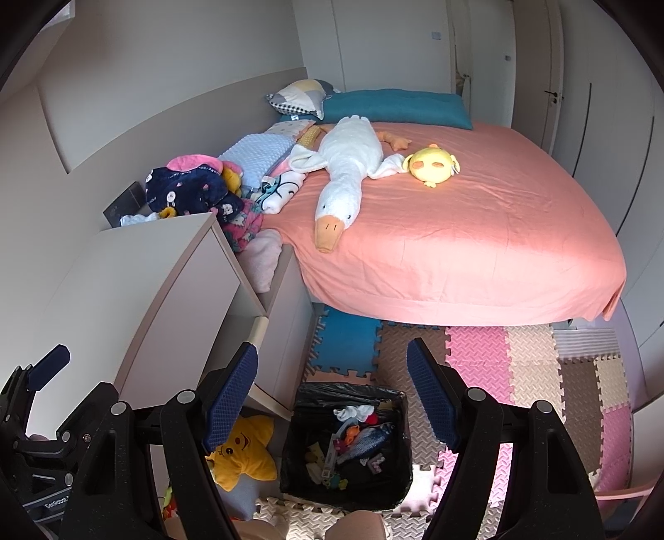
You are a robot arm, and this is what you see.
**The yellow star plush at (x=240, y=452) and the grey cabinet at (x=137, y=286): which is further from the camera?**
The yellow star plush

**The white goose plush at (x=344, y=165) and the black-lined trash bin at (x=346, y=494): which is further from the camera?**
The white goose plush

**The pink bed at (x=456, y=232) and pixel (x=308, y=179): which is further from the camera?**
Pixel (x=308, y=179)

**Pixel (x=267, y=359) and pixel (x=306, y=126): which is further from the camera?**
Pixel (x=306, y=126)

